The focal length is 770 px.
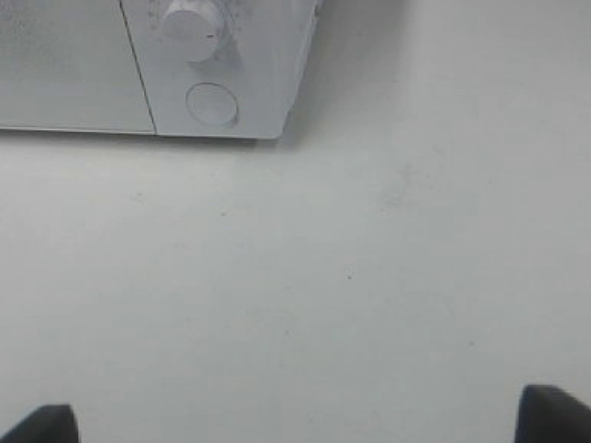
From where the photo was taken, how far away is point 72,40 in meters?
0.502

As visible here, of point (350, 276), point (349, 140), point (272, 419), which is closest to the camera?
point (272, 419)

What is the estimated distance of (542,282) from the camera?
45.9 centimetres

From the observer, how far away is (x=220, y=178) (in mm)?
534

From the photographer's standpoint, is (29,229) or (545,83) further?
(545,83)

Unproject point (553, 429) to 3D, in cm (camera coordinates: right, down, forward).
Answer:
(3.7, 3.0, 11.1)

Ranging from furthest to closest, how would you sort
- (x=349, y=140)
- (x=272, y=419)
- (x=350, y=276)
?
(x=349, y=140), (x=350, y=276), (x=272, y=419)

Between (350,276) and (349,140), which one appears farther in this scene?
(349,140)

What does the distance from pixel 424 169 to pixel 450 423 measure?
0.644 ft

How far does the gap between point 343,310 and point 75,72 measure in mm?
243

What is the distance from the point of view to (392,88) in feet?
1.961

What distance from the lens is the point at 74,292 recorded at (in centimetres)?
46.7

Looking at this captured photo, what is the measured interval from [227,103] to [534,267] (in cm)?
22.2

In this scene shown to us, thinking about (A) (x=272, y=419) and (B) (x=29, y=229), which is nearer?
(A) (x=272, y=419)

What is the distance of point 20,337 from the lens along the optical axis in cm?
44.5

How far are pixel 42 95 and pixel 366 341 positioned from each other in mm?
288

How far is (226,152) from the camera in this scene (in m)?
0.553

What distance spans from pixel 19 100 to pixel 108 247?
5.44 inches

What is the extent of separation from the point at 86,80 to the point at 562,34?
0.379 meters

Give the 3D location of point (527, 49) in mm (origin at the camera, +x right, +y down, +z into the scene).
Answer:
(184, -136, 624)

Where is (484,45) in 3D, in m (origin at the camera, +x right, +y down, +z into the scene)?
(0.152, -0.142, 0.631)

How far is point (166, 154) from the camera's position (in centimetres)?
55.5

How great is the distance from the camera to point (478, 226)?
1.617 feet
